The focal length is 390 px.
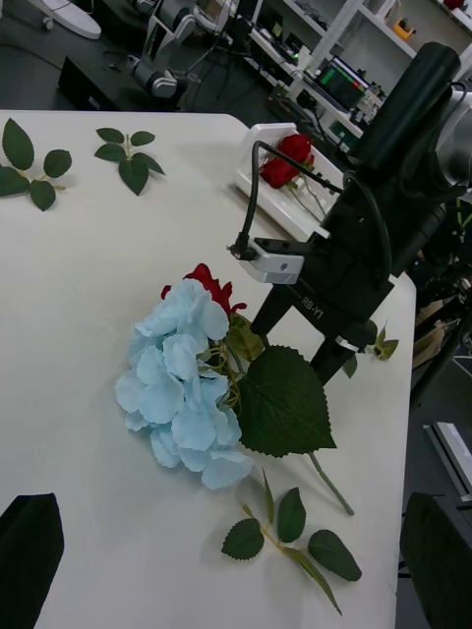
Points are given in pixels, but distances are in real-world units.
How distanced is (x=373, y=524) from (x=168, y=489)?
248 millimetres

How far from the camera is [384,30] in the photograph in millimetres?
4524

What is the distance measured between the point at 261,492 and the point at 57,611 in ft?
0.622

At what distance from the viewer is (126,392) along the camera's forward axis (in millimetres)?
323

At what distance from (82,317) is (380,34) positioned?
18.896ft

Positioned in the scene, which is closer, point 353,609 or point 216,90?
point 353,609

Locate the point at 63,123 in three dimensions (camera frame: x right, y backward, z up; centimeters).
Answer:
(-25.7, -57.6, 28.9)

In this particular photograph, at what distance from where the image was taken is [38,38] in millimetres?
2496

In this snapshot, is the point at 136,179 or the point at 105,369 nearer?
the point at 105,369

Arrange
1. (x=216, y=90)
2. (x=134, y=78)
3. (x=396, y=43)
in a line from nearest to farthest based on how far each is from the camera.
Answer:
(x=134, y=78) → (x=216, y=90) → (x=396, y=43)

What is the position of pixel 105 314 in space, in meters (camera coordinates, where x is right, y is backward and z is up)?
(-0.131, -0.394, 0.000)

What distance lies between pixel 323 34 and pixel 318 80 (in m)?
2.451

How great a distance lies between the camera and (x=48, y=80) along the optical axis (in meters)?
2.243

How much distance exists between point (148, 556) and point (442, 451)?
2.133m

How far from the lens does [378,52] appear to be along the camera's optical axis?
4698mm

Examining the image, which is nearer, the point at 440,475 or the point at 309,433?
the point at 309,433

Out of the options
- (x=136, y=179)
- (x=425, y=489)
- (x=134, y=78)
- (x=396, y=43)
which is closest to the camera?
(x=136, y=179)

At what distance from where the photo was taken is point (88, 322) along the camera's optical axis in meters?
0.376

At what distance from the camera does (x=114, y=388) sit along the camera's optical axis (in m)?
0.326

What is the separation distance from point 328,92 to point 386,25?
2620 millimetres

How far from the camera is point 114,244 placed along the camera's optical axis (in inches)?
18.52

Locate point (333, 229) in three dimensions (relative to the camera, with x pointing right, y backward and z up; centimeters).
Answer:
(8.7, -33.4, 7.4)

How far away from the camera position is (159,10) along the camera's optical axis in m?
2.079
